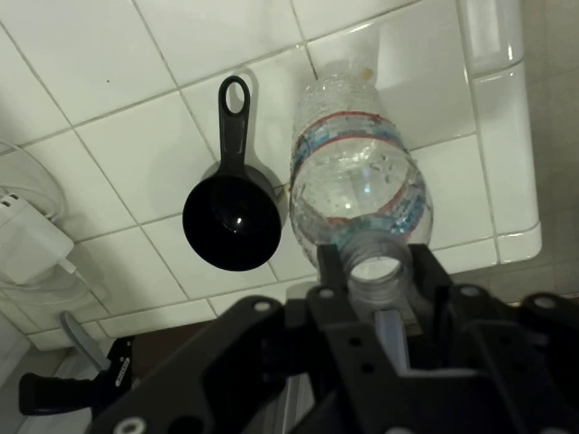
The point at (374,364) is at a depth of 8.9 cm.
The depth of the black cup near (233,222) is 43.0 cm.
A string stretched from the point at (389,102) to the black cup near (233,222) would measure 18.2 cm.
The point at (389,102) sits 35.8 cm from the camera.
